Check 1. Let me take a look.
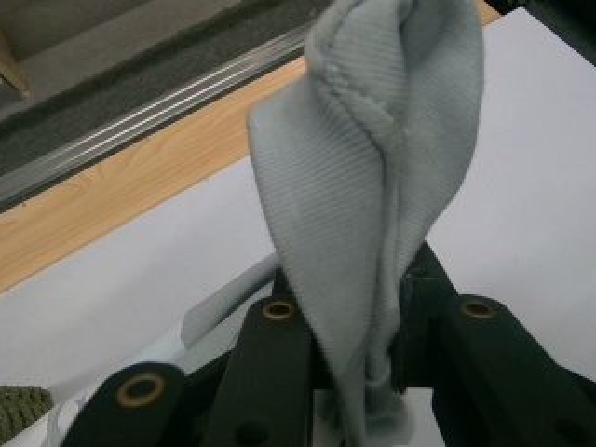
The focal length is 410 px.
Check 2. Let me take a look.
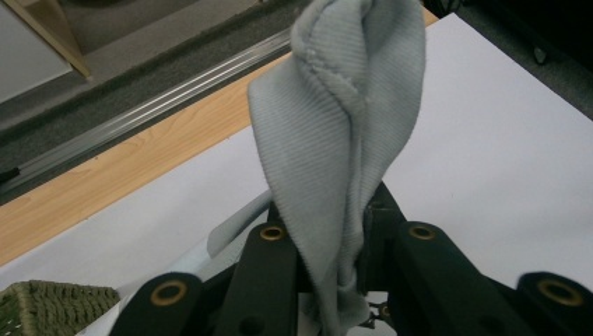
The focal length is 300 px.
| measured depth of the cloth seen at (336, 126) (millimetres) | 71 |
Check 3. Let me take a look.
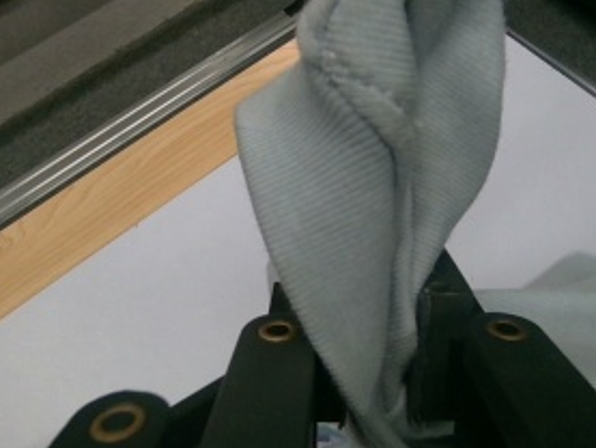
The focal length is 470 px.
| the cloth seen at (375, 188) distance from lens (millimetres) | 71 |
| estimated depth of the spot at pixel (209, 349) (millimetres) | 362 |
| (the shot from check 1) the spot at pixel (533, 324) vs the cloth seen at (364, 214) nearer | cloth seen at (364, 214) |
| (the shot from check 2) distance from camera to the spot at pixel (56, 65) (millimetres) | 1171 |
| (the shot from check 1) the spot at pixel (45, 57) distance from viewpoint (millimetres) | 1338 |
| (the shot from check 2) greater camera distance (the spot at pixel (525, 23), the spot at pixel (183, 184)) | spot at pixel (525, 23) |
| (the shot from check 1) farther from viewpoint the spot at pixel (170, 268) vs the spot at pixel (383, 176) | spot at pixel (170, 268) |
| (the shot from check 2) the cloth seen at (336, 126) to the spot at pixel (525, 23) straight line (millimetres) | 1548 |
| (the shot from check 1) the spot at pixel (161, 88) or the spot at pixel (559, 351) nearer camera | spot at pixel (559, 351) |
